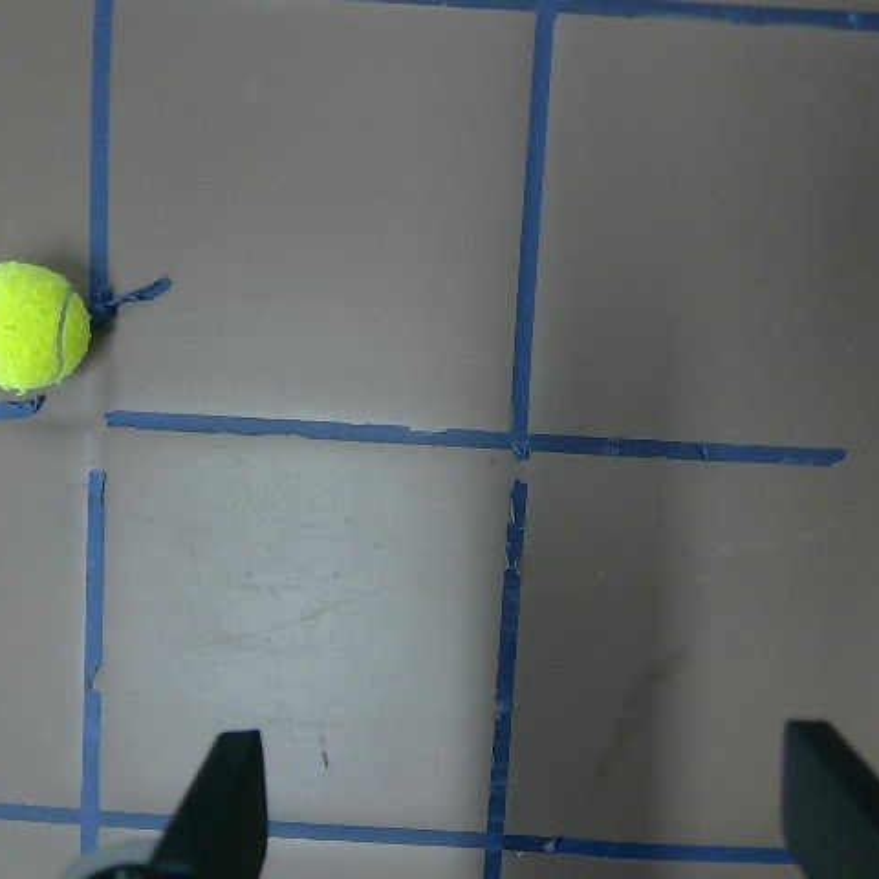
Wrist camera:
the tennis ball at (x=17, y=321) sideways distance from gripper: 9.0 in to the left.
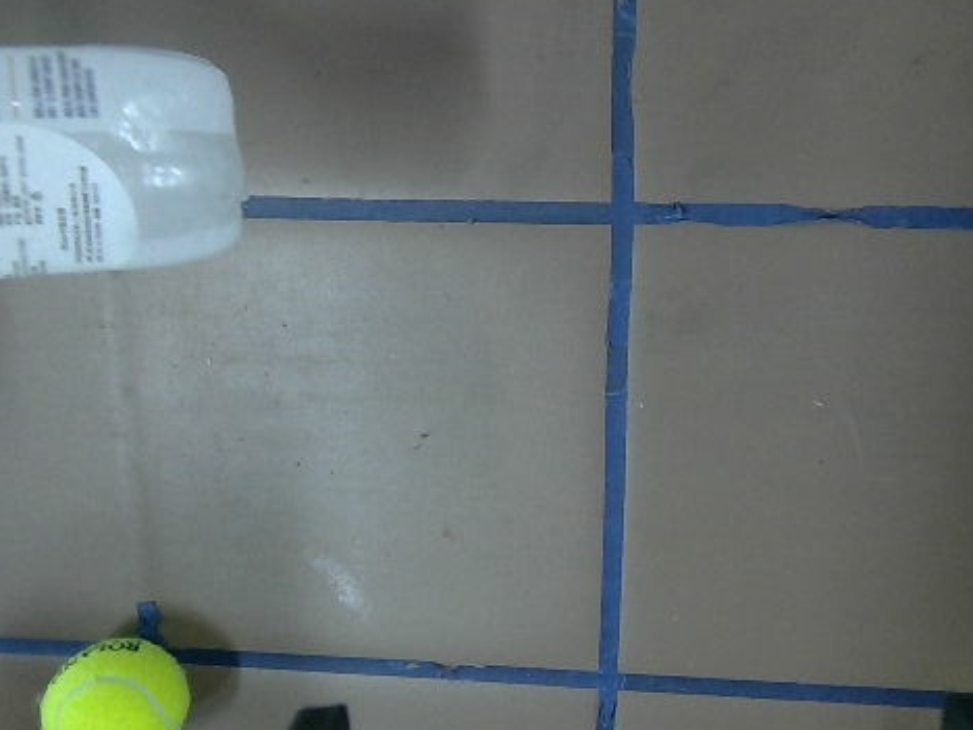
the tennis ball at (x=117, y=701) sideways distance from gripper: 9.0 in to the left.
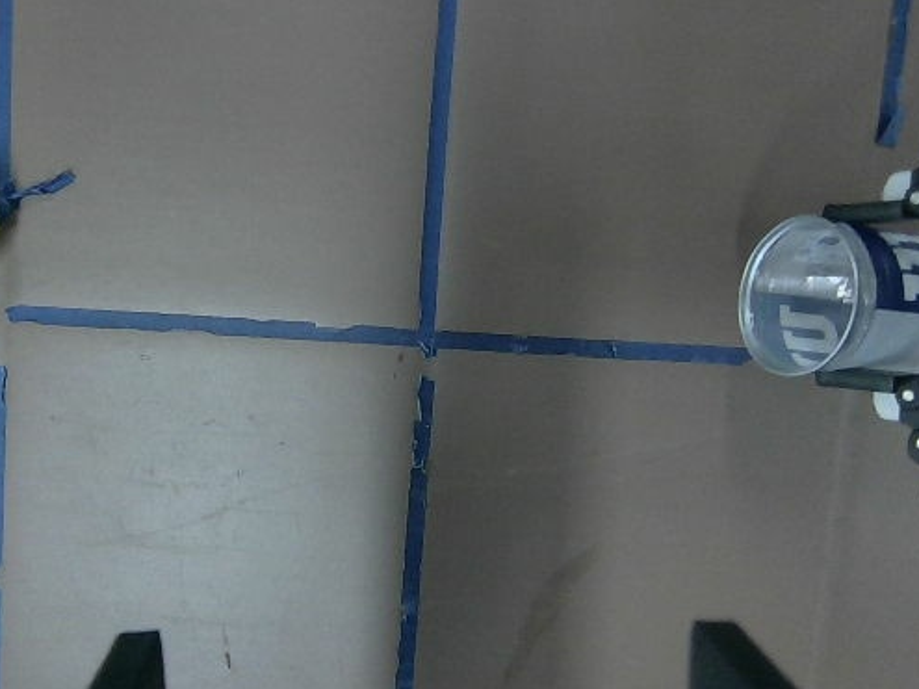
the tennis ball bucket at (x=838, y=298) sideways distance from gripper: 7.6 in to the right.
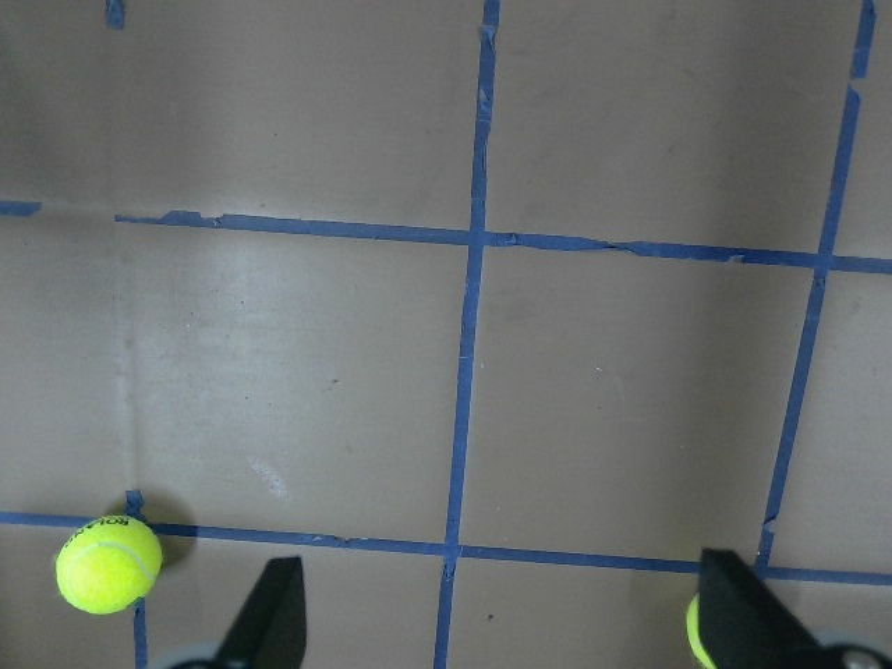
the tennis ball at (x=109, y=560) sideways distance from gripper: 9.7 in to the left.
